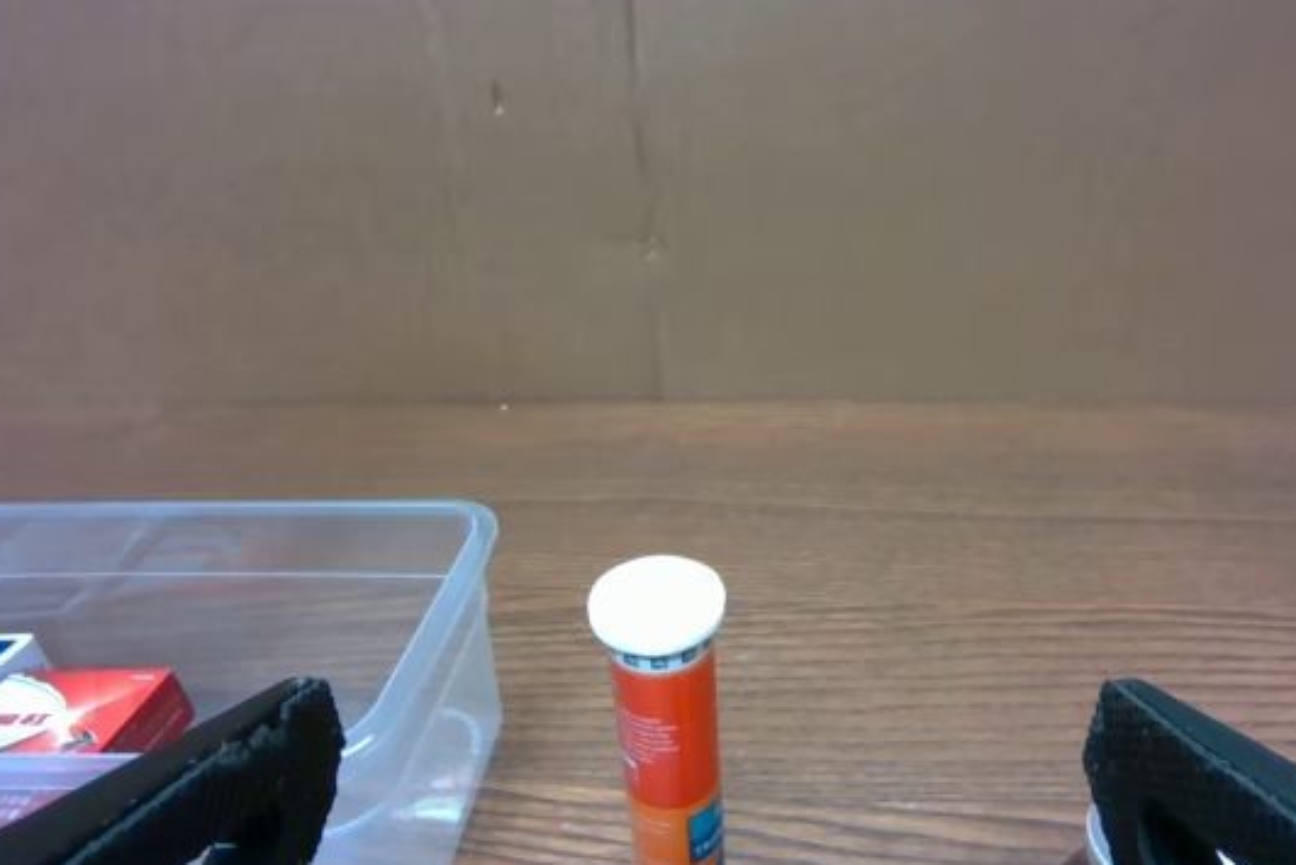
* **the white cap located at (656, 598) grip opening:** 34 mm
